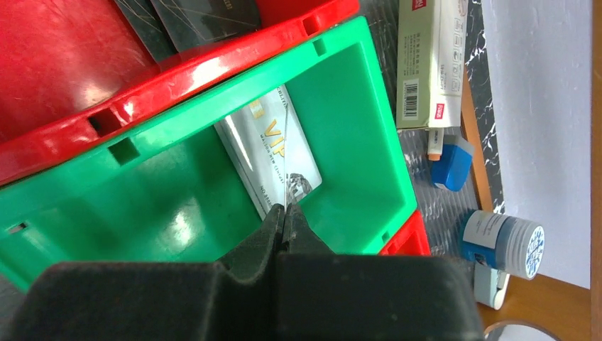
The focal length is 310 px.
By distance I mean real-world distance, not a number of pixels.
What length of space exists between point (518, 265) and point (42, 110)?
0.415m

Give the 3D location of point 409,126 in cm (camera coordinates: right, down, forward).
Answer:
(8.9, -3.9, 25.5)

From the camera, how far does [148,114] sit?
0.097m

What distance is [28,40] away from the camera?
0.434 ft

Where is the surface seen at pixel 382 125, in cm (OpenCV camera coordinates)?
(4.4, -2.6, 16.8)

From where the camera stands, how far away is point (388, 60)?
0.861 feet

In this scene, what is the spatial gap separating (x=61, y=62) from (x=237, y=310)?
0.507 feet

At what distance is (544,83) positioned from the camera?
1.287 ft

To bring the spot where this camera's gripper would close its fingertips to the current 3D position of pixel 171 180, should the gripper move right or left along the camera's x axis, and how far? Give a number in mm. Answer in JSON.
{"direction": "left", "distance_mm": 67}

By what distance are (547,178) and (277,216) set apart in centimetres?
50.0

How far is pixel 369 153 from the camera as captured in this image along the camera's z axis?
18.5 centimetres

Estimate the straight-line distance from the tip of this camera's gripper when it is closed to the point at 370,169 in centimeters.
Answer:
7.0

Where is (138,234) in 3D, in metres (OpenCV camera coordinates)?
(-0.091, 0.034, 0.170)

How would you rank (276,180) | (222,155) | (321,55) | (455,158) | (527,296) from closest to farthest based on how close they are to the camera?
(321,55), (222,155), (276,180), (455,158), (527,296)

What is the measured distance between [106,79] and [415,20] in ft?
0.715

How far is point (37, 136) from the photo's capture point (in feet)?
0.270

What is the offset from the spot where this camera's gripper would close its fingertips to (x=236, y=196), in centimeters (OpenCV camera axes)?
(-3.5, -0.3, 5.4)

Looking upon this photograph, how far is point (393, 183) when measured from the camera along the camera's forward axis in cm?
18.6

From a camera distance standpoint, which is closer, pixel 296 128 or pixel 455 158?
pixel 296 128

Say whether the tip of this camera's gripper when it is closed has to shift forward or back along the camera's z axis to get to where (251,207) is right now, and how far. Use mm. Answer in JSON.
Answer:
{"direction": "forward", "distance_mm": 62}

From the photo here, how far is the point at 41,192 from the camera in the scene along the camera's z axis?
0.292 feet

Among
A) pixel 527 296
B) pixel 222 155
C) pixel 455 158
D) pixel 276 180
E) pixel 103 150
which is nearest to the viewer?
pixel 103 150

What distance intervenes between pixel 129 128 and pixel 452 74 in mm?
244

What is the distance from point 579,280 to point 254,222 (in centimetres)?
57.7

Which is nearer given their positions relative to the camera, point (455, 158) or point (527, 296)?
point (455, 158)

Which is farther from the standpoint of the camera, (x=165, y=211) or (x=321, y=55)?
(x=165, y=211)

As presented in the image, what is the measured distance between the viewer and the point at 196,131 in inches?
4.17
